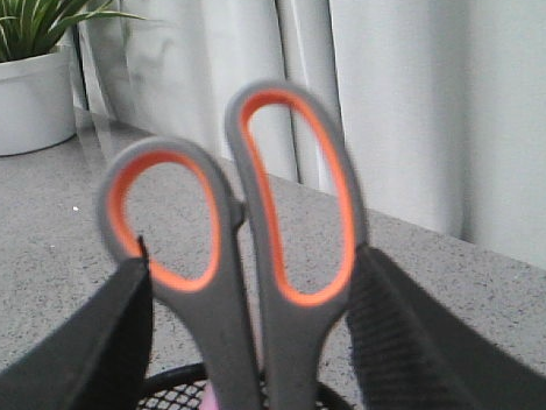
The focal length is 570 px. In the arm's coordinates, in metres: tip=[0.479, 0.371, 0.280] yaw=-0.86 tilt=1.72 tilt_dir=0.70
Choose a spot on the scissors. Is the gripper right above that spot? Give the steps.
Scissors: at (228, 338)
Where the gripper would land: (259, 303)
Offset right in the image ≈ -0.007 m
Offset up in the image ≈ -0.004 m
Image right, in the arm's axes = (cos(yaw), sin(yaw)) = (cos(-0.86), sin(-0.86)) = (0.652, -0.758)
Image up, in the arm's axes = (-sin(yaw), cos(yaw)) = (0.758, 0.652)
Move = offset right × image right + offset up × image up = -0.007 × (0.652, -0.758) + (-0.004) × (0.758, 0.652) = (-0.008, 0.003) m
Goal = tip + move = (0.479, 0.371) + (-0.008, 0.003) = (0.471, 0.374) m
Length of the move = √((-0.008)² + 0.003²) = 0.009 m
Lined up (within 0.02 m)? 0.009 < 0.02, so yes
